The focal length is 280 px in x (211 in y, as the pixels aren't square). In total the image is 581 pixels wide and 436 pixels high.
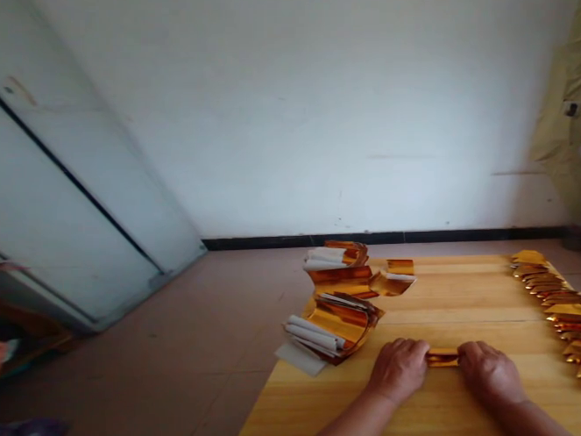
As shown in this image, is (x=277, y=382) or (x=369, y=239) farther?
(x=369, y=239)

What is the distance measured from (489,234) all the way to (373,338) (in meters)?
1.57

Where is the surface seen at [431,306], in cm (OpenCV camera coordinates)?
(26.3, 23.5, 48.5)

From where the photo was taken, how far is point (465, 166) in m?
1.35

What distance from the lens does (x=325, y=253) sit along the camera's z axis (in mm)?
660

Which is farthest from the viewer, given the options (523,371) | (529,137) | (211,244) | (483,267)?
(211,244)

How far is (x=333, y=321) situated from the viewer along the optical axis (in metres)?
0.51

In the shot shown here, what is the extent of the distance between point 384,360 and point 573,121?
163.9cm

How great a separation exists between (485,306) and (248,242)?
74.75 inches

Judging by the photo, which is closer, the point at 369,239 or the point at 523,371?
the point at 523,371

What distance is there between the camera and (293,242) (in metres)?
2.16

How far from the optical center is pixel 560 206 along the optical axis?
1206mm

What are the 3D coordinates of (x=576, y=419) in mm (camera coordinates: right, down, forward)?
(333, 337, 197)

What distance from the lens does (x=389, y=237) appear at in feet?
5.76

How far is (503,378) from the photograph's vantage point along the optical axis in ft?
0.84

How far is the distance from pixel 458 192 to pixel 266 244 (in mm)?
1427

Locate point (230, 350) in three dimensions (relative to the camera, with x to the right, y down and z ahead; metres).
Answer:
(-0.240, 0.707, 1.230)

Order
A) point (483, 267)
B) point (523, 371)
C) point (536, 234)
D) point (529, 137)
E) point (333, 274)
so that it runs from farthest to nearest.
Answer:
point (536, 234), point (529, 137), point (333, 274), point (483, 267), point (523, 371)

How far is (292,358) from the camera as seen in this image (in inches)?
18.79

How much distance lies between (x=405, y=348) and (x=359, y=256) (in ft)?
1.20

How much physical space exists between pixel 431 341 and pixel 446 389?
0.367 ft

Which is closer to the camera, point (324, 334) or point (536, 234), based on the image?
point (324, 334)

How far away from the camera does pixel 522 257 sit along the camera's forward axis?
21.86 inches
